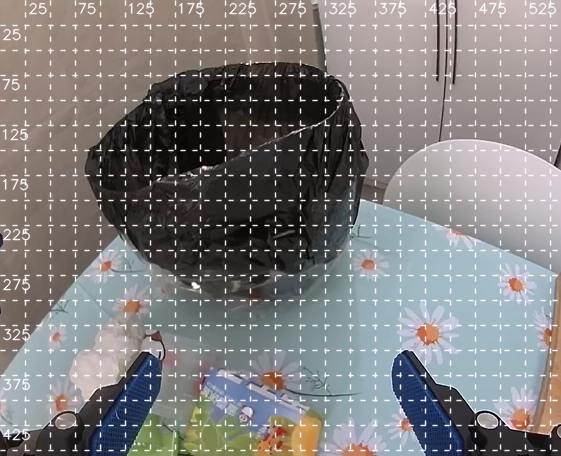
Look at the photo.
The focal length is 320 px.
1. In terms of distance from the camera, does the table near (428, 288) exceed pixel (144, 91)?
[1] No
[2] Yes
[1] No
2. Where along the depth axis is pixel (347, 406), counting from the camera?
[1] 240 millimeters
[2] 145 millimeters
[1] 240 millimeters
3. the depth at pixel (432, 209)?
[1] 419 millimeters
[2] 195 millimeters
[1] 419 millimeters
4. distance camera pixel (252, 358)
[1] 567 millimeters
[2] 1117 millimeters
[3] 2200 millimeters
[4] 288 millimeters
[4] 288 millimeters
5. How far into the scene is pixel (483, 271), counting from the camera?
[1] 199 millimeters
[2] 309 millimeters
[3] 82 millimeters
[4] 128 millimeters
[2] 309 millimeters
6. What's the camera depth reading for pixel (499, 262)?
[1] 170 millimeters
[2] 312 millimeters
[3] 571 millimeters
[2] 312 millimeters
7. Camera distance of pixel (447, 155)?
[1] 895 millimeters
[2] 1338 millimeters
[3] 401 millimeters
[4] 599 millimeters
[3] 401 millimeters
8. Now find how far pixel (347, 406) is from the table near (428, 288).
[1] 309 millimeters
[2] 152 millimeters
[2] 152 millimeters
